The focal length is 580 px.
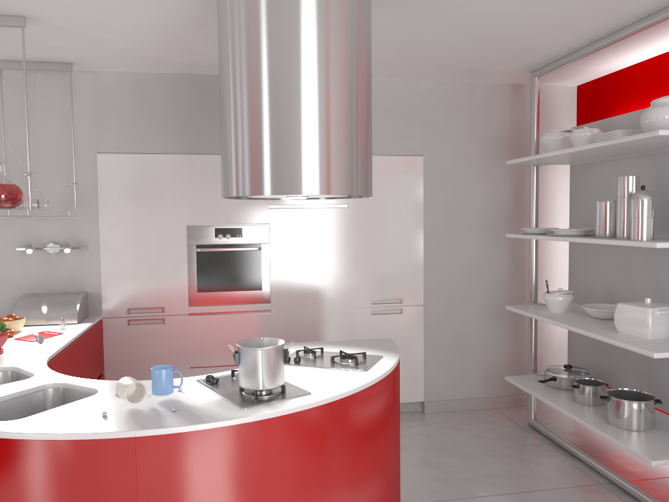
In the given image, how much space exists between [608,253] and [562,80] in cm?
148

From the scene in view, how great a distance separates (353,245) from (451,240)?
79 cm

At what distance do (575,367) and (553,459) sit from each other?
2.14ft

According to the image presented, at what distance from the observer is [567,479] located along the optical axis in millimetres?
3430

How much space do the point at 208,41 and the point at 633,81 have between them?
9.50 ft

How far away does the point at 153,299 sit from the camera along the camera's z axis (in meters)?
4.19

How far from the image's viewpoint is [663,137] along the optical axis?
2.70 meters

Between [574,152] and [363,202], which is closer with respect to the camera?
[574,152]

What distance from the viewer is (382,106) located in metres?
4.42

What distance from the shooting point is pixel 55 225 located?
4047 millimetres

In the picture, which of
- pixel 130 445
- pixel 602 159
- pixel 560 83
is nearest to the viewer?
pixel 130 445

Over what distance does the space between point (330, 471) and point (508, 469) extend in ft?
5.90

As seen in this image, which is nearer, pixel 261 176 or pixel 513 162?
pixel 261 176

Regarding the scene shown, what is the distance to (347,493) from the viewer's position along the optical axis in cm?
231

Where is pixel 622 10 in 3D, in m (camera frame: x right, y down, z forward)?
(1.47, -1.23, 2.95)

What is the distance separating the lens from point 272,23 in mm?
2148

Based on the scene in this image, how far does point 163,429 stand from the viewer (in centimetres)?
190

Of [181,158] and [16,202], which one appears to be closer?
[16,202]

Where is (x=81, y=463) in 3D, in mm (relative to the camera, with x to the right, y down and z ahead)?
(-817, 687, 1871)

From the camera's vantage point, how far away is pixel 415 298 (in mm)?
4549

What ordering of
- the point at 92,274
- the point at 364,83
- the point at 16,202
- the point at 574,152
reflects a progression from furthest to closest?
the point at 92,274 > the point at 574,152 > the point at 16,202 > the point at 364,83

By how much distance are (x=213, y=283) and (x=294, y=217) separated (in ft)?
2.54

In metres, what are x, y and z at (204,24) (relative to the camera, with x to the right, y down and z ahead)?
(-0.70, -1.21, 3.10)
